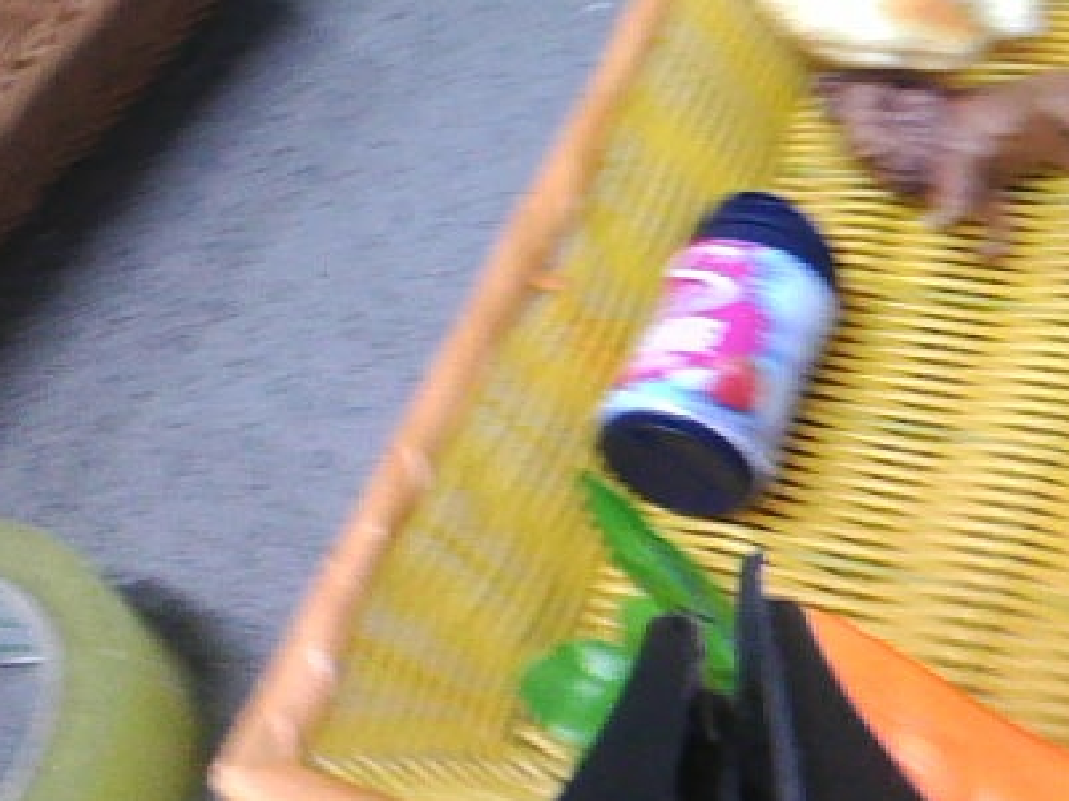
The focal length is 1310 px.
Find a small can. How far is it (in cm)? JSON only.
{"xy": [698, 411], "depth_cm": 31.9}
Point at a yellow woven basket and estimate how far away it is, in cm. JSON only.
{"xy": [1046, 448], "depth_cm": 36.1}
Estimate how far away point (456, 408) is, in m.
0.319
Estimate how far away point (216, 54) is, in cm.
50.1
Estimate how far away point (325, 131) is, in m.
0.472
